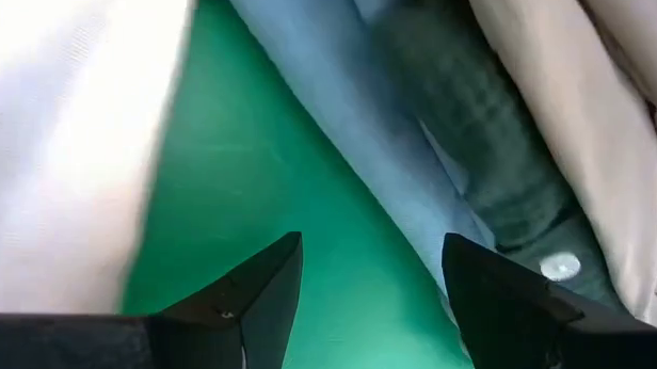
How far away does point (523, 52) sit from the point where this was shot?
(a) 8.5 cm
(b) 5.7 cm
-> (a)
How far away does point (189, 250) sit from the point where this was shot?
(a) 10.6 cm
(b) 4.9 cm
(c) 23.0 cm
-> (a)
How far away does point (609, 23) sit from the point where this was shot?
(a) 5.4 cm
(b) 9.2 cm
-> (b)
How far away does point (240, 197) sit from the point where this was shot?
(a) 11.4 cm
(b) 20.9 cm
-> (a)
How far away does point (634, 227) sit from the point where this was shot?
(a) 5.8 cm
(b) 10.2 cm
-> (b)
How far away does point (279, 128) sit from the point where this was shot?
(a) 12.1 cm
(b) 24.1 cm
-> (a)
